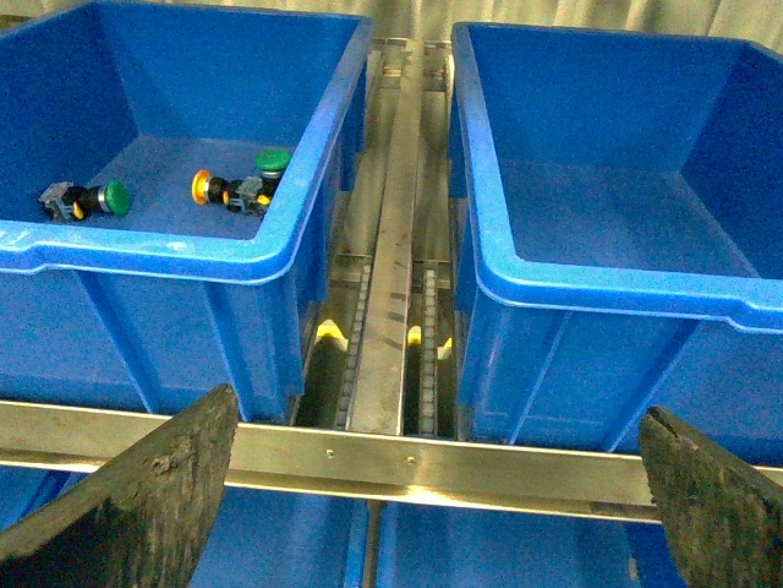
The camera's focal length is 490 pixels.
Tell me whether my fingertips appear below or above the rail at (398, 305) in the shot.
below
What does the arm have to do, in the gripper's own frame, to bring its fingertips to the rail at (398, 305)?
left by 0.2 in, down by 5.6 in, forward by 10.9 in
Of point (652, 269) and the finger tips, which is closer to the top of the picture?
point (652, 269)
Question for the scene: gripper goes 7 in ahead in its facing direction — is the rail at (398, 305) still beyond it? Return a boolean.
true
